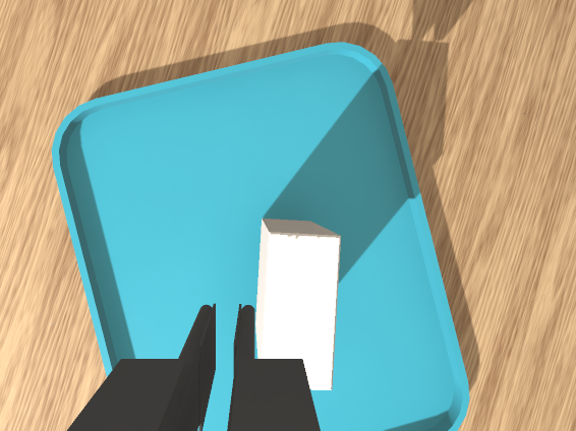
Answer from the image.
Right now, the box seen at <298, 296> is 4.1cm from the gripper tips.
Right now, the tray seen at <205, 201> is 11.7cm from the gripper tips.
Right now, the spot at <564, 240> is 24.1cm from the gripper tips.
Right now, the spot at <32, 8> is 23.4cm from the gripper tips.
